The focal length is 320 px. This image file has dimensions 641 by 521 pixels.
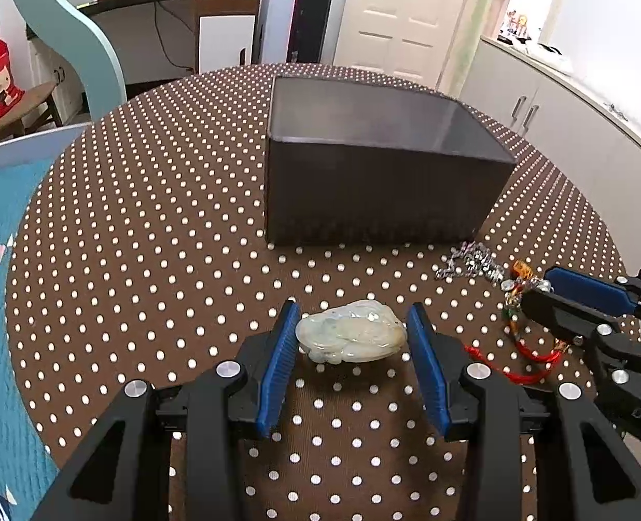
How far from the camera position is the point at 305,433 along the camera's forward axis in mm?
118

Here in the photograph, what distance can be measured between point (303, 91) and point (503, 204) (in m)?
0.191

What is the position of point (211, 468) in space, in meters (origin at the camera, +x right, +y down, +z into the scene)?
(-0.021, 0.040, 0.049)

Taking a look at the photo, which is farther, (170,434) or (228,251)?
(228,251)

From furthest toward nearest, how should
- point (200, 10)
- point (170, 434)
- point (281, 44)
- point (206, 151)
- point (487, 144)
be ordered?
1. point (281, 44)
2. point (200, 10)
3. point (206, 151)
4. point (487, 144)
5. point (170, 434)

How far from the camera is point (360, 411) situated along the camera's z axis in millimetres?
126

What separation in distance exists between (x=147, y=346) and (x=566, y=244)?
31.2 centimetres

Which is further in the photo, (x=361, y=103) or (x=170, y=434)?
(x=361, y=103)

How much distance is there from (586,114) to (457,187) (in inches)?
36.39

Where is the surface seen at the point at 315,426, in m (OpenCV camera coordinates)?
(-0.004, 0.069, 0.120)

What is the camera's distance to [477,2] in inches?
58.64

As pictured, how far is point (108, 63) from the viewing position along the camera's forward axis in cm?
47.5

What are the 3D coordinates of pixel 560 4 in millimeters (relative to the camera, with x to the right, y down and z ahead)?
(1146, -1232, 819)

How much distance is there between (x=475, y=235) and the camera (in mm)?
197

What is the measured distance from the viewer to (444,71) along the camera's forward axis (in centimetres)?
193.8

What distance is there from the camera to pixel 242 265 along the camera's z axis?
16.9cm

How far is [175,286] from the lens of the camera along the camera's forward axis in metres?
0.154

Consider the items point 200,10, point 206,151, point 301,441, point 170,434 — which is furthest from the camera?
point 200,10

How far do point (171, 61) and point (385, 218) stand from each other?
2.202 meters

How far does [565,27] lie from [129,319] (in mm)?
1827

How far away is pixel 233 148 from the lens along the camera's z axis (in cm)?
23.9

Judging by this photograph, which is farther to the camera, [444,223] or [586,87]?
[586,87]

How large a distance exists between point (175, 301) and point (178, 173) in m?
0.110
